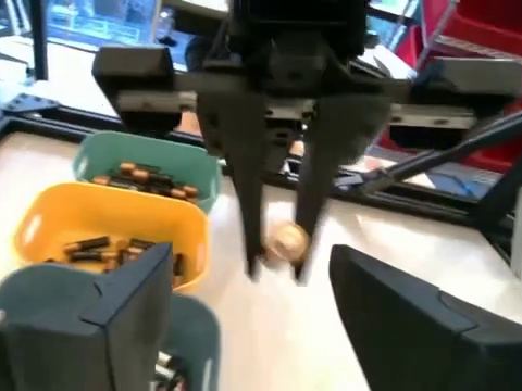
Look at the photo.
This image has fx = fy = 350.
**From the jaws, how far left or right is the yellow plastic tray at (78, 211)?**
Left 141 mm

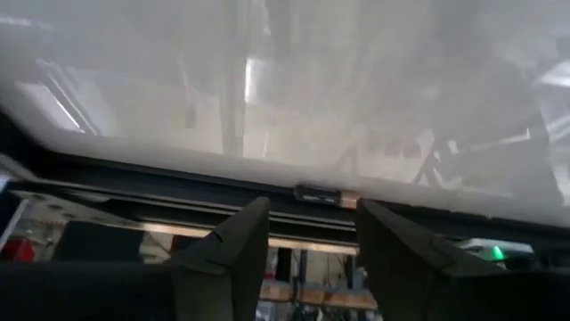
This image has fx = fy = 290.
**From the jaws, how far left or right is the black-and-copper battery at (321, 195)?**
Right 12 mm

